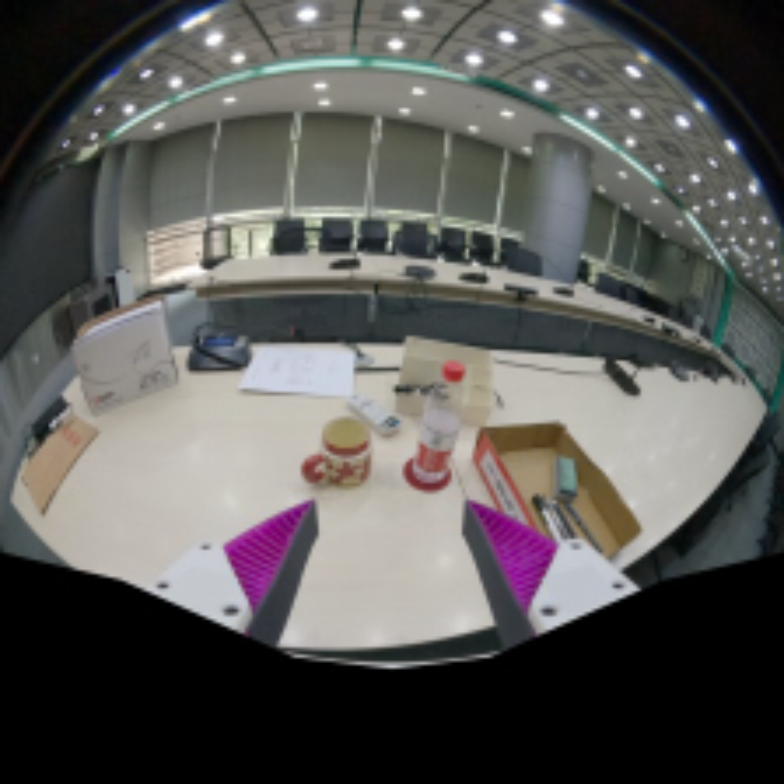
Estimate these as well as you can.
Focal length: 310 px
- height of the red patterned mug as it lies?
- About 93 millimeters.
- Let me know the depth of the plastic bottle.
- About 444 millimeters.
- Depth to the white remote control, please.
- About 628 millimeters.
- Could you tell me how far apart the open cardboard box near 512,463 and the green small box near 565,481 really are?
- About 121 millimeters.
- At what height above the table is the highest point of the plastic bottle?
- About 222 millimeters.
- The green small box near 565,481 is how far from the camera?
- About 510 millimeters.
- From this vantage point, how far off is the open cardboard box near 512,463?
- About 588 millimeters.
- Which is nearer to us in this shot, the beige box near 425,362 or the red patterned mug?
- The red patterned mug.
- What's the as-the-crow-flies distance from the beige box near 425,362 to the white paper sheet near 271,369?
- About 412 millimeters.
